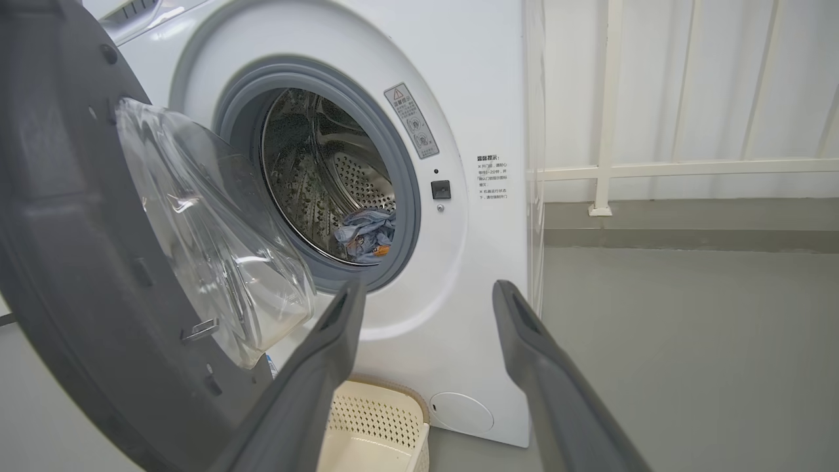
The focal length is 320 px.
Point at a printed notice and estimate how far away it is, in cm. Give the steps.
Position in the image: (490, 162)
Endpoints: (491, 154), (493, 199)
Span in the image = √((493 - 491)² + (199 - 154)²) = 45 px
Actual span ≈ 4.5 cm
Distance = focal length · actual span / span in the image = 320 · 4.5 / 45 = 32.0 cm
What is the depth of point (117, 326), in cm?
14.3
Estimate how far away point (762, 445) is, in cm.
45.1
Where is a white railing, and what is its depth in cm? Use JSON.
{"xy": [750, 164], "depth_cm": 89.0}
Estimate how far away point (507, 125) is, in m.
0.30
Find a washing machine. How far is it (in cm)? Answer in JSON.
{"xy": [400, 82], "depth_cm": 32.8}
